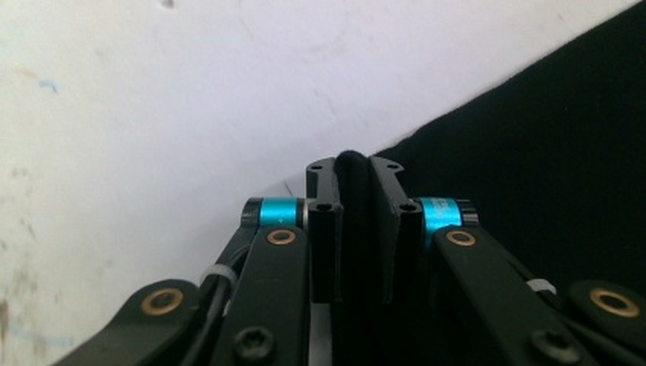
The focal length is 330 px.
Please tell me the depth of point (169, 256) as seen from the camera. 0.102 m
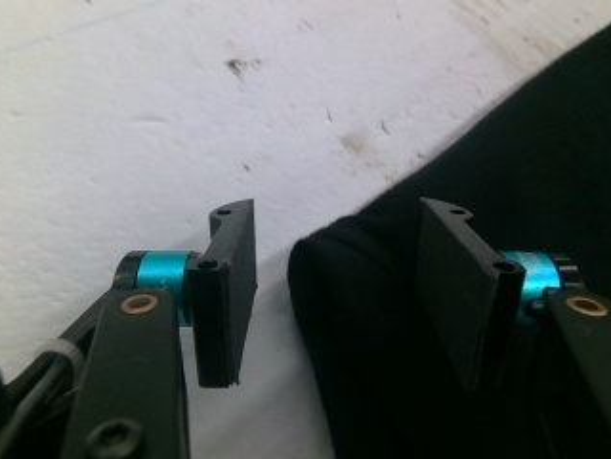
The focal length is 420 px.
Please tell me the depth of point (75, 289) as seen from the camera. 0.102 m
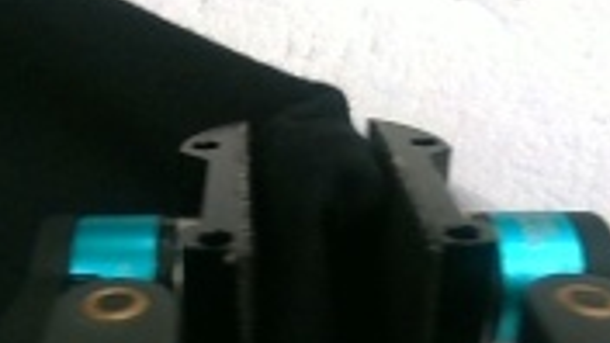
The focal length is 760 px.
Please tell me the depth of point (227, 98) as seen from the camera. 0.124 m
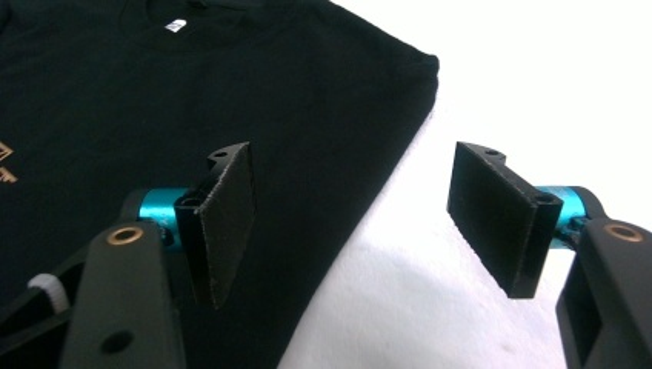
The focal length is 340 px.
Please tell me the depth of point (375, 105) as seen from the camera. 0.190 m
